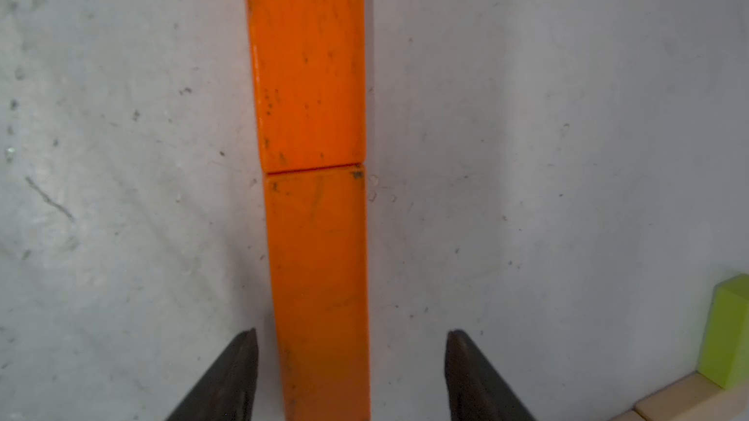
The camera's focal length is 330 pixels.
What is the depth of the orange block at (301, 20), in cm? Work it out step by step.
Actual size ~ 2.8 cm
Endpoints: (248, 22), (363, 19)
Apparent size = sqrt((363 - 248)**2 + (22 - 19)**2) = 115 px
Distance = focal length * actual size / apparent size = 330 * 2.8 / 115 = 8.0 cm
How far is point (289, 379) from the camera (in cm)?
9.7
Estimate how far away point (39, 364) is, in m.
0.09
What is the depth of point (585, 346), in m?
0.16
